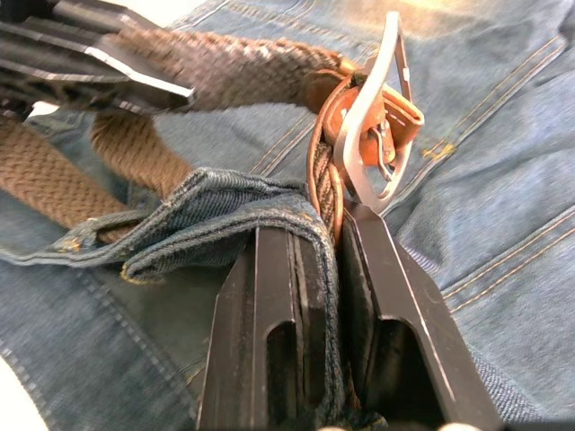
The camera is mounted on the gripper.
Which of pixel [530, 412] or pixel [250, 208] is the shorter distance from the camera?
pixel [250, 208]
Tell me the distance from the camera to pixel [260, 204]. [centimetres]
8.2
What's the spatial distance between the buckle at pixel [372, 135] and pixel [401, 170] (centimetres)?
2.9
Relative to the camera, is pixel [477, 115] farther off than the buckle at pixel [372, 135]?
Yes
Estimate the true distance between pixel [186, 65] and pixel [530, 412]. [centimetres]
15.6
Distance of pixel [250, 208] relative to pixel [260, 204] (centimetres)?
0.3
Depth of pixel [401, 170] from the viewer (centimetres)?
12.8
